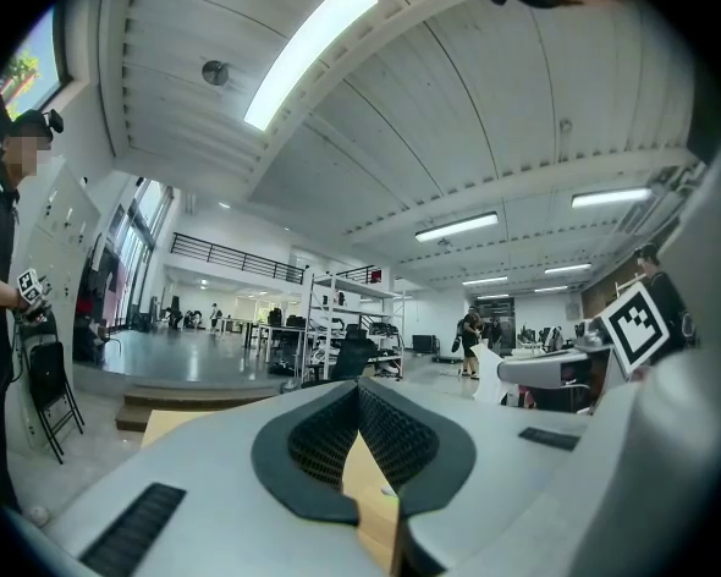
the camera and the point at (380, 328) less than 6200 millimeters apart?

Yes

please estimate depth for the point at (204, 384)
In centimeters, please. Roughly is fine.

161 centimeters

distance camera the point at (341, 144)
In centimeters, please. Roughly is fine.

156 centimeters

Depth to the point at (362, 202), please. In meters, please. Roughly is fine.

2.47 meters

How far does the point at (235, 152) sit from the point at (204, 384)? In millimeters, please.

2663 millimeters

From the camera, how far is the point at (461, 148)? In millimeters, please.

1459 millimeters

